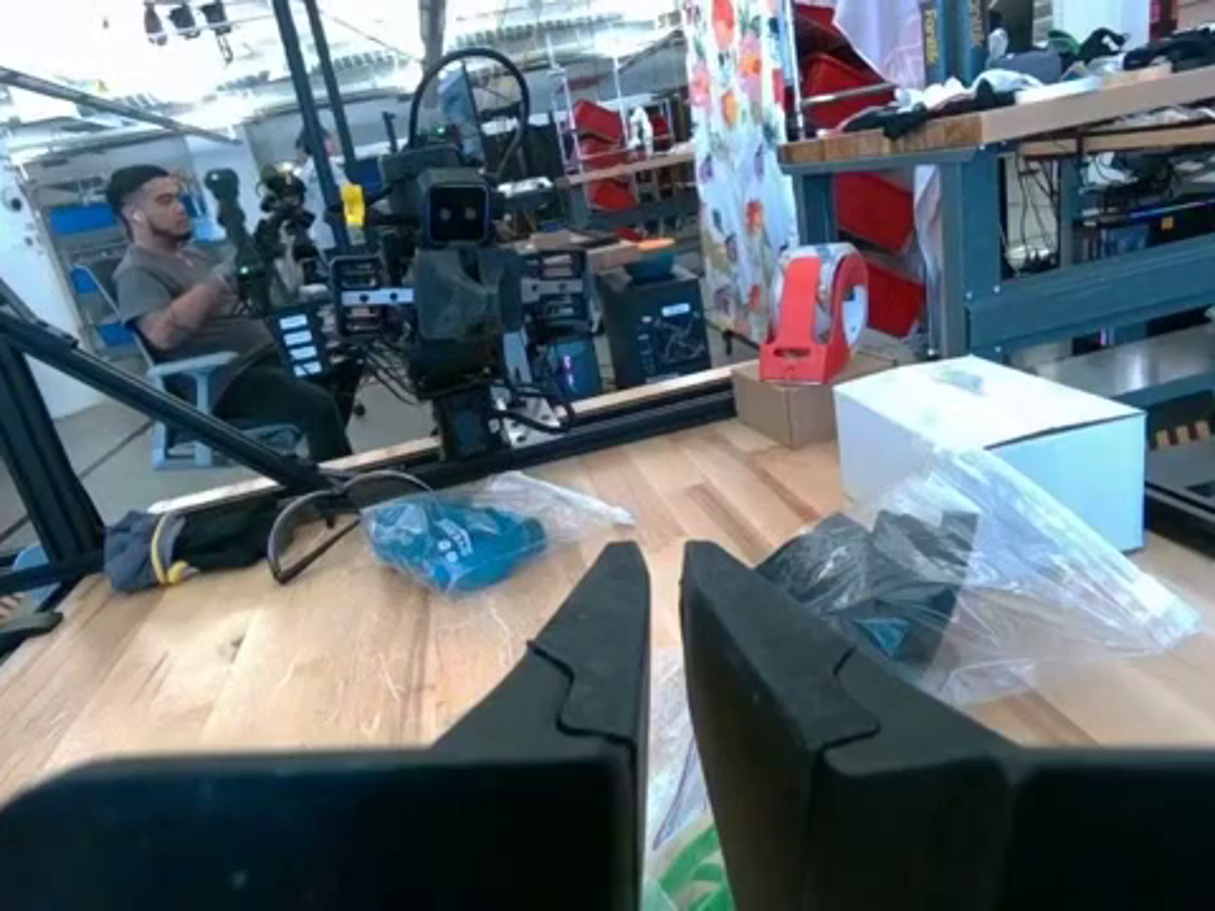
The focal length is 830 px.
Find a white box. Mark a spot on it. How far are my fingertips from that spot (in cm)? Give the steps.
Where the fingertips would meet: at (676, 593), depth ≈ 10.9 cm
White box: at (960, 403), depth ≈ 47.3 cm
Forward = object depth - fingertip depth = 47.3 - 10.9 = 36.4 cm
Right of the fingertips ≈ 19.9 cm
Down from the fingertips ≈ -4.7 cm
Straight-line distance = √(forward² + right² + down²) = √(36.4² + 19.9² + (-4.7)²) = 41.7 cm
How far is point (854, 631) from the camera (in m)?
0.343
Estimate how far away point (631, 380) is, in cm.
232.1
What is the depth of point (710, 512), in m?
0.592
